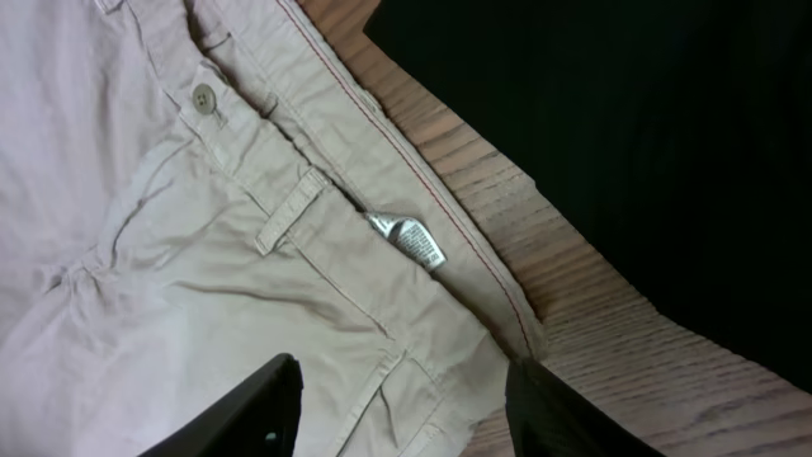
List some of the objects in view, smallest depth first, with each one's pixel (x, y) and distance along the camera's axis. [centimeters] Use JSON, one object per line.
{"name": "black cloth", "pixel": [675, 136], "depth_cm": 14.8}
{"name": "beige pants", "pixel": [254, 203], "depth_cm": 23.4}

